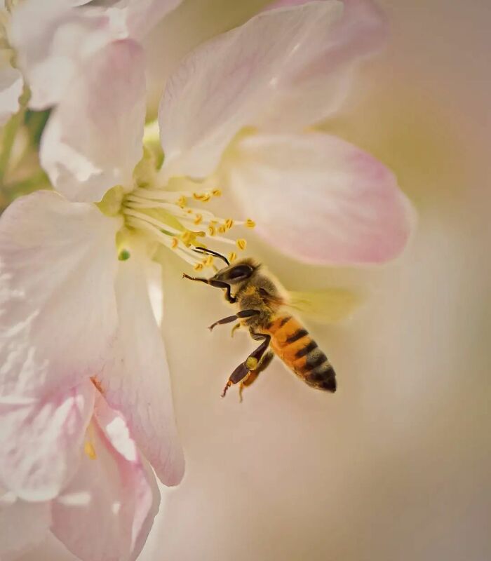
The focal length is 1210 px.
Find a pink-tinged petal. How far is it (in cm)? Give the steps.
Location: (142, 374)
Opposite edges: (131, 249), (165, 483)
Size in pixels = √((165 - 131)² + (483 - 249)²) = 236 px
Physical size ≈ 1.8 cm
Depth = focal length · physical size / size in pixels = 1210 · 1.8 / 236 = 9.2 cm
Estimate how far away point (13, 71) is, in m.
0.086
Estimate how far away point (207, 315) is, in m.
0.108
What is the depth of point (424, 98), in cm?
10.8
